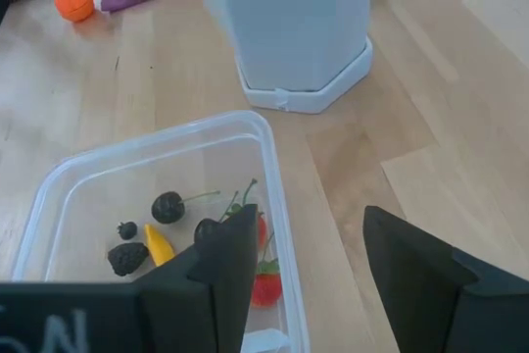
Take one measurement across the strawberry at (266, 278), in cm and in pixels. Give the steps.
Physical span ~ 2.8 cm
Endpoints: (266, 261), (266, 307)
Span in pixels = 307 - 261 = 46 px
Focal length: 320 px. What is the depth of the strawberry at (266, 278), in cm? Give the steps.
Distance from the camera = focal length * physical span / span in pixels = 320 * 2.8 / 46 = 19.5 cm
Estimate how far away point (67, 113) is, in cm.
36.5
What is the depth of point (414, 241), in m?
0.079
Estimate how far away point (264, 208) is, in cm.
24.3
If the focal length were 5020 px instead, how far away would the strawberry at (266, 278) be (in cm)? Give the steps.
Distance from the camera = focal length * physical span / span in pixels = 5020 * 2.8 / 46 = 305.6 cm
